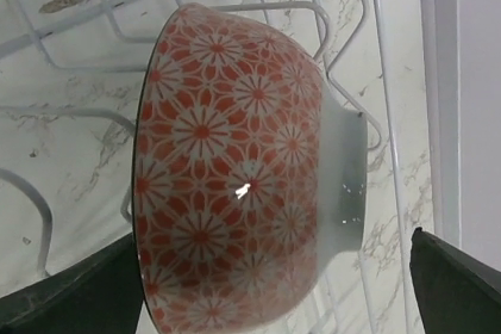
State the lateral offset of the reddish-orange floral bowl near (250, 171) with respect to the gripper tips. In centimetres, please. left by 0.6 cm
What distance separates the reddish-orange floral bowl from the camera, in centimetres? approximately 11.7 cm
